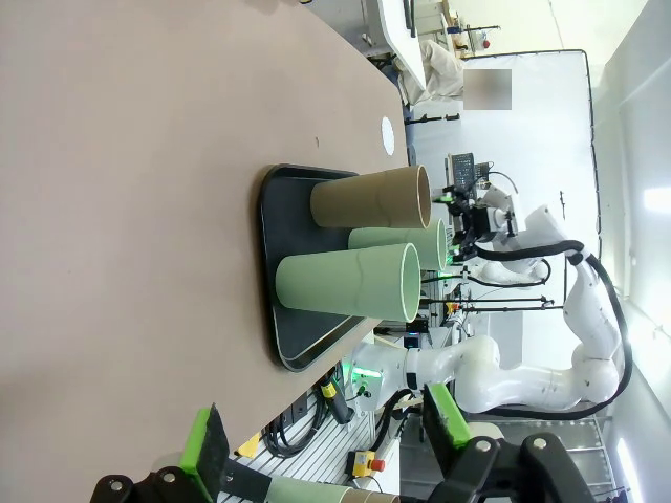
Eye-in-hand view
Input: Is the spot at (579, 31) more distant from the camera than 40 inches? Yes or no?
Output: Yes
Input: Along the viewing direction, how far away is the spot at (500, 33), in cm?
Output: 280.4 centimeters
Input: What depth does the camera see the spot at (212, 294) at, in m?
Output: 0.356 meters
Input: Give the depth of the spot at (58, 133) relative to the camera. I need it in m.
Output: 0.204 meters
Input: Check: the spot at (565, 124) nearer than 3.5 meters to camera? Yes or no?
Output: Yes
